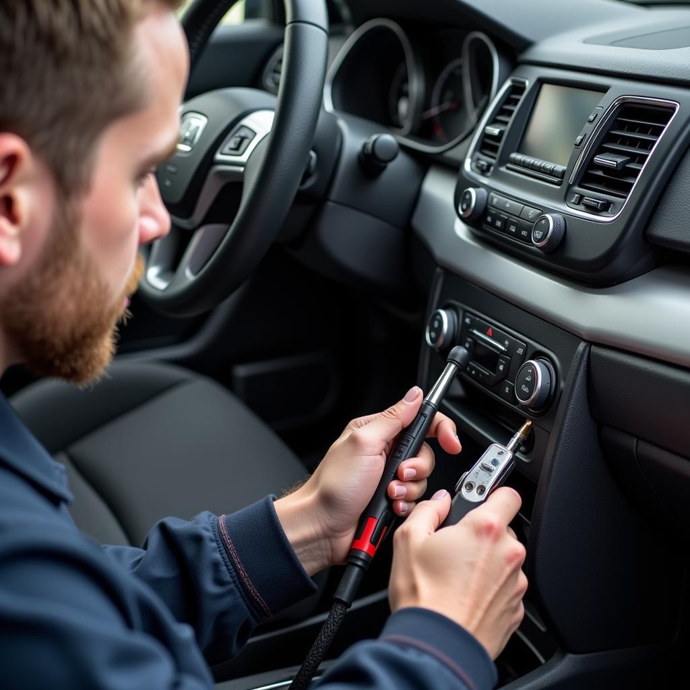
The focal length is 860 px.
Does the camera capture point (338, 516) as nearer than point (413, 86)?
Yes

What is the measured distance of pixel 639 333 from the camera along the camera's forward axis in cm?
86

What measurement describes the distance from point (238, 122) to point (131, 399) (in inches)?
19.4

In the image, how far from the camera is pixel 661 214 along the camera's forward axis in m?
0.88

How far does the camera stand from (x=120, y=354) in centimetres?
178

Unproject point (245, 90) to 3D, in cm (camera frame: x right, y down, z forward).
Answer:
(-16, -40, 137)

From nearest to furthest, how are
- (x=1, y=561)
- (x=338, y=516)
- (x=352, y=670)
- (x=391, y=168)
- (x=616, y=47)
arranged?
1. (x=1, y=561)
2. (x=352, y=670)
3. (x=338, y=516)
4. (x=616, y=47)
5. (x=391, y=168)

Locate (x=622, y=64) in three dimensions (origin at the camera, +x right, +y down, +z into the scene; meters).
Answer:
(0.32, -0.32, 0.99)

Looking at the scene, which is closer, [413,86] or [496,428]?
[496,428]

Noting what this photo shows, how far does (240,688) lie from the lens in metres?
1.03

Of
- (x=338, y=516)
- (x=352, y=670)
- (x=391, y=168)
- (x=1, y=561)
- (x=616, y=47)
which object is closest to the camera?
(x=1, y=561)

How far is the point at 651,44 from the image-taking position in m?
1.04

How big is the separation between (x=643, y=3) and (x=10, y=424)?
1.30 meters

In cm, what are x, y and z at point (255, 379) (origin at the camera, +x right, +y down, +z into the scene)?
(-20, 7, 188)

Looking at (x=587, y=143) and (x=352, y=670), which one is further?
(x=587, y=143)

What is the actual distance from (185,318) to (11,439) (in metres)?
1.24

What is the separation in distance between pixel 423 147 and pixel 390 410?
0.62 m

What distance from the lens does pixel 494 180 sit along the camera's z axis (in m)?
1.13

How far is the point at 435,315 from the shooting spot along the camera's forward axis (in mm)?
1162

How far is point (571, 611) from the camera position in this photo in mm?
1032

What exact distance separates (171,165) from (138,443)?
439 millimetres

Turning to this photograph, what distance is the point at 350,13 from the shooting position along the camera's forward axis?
1571 mm

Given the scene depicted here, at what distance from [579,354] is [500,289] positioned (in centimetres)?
17
